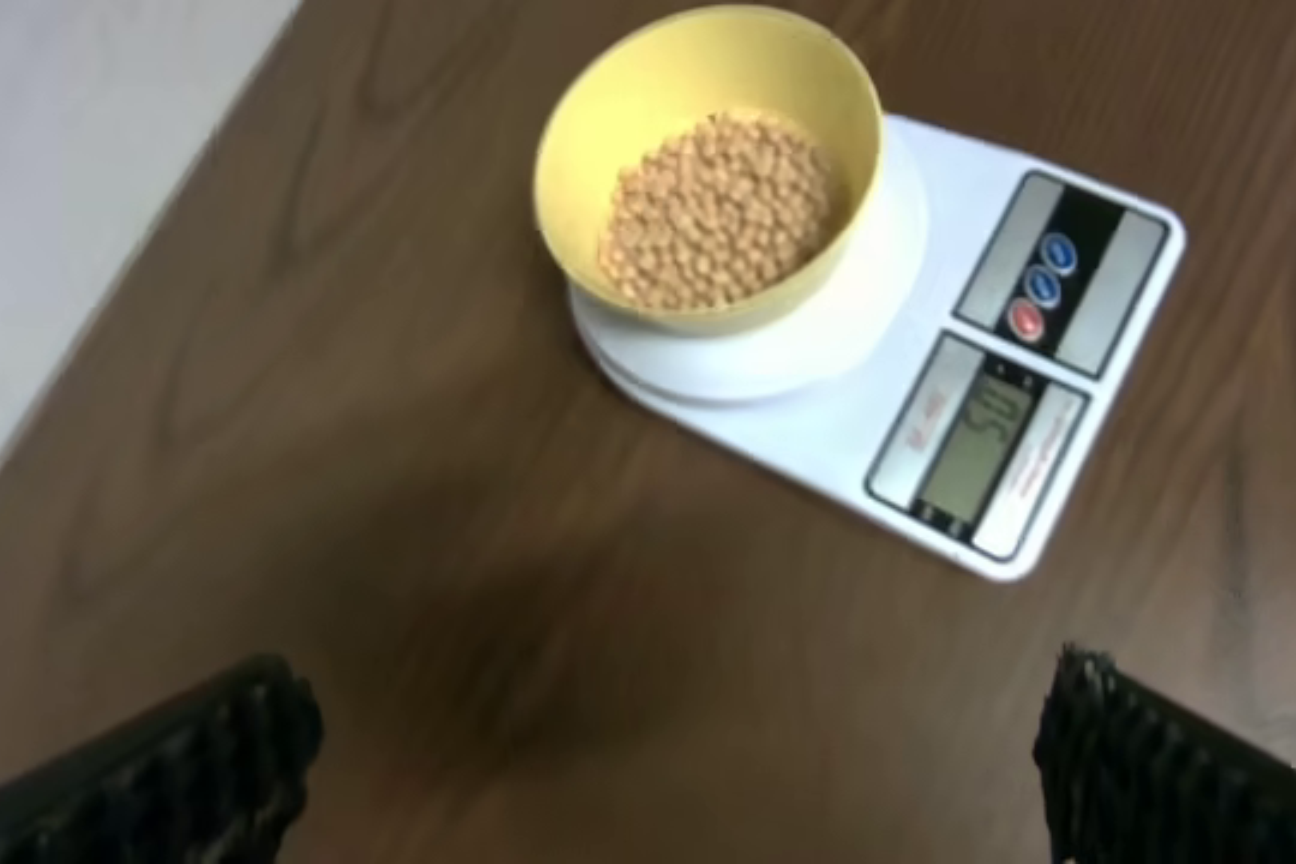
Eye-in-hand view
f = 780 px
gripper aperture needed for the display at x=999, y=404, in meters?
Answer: 0.020 m
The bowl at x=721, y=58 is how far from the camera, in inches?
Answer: 11.3 in
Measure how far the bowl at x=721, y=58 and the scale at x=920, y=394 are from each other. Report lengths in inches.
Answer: 5.7 in
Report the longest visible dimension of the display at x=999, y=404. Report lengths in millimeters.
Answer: 52 mm
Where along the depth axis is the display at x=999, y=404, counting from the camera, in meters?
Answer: 0.278 m
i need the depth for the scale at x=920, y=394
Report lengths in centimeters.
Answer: 28.3 cm
